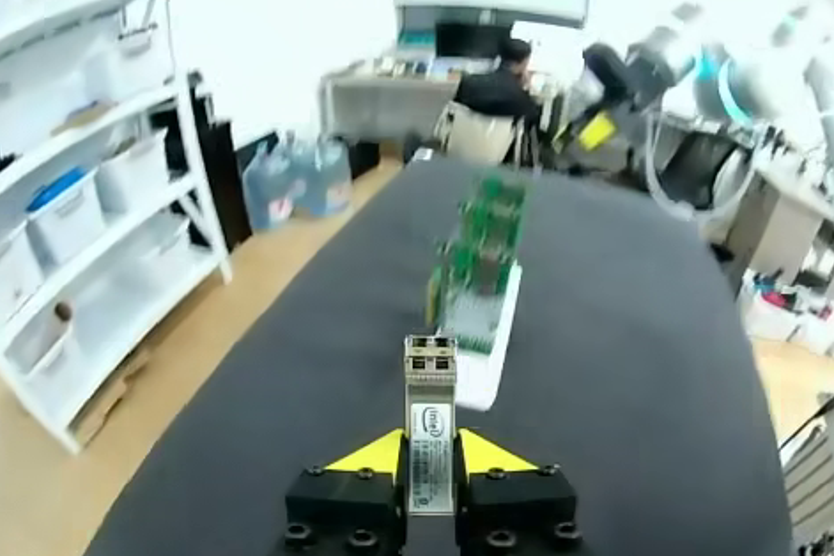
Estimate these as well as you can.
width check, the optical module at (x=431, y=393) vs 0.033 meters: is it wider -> no
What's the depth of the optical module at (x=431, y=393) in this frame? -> ~0.111 meters
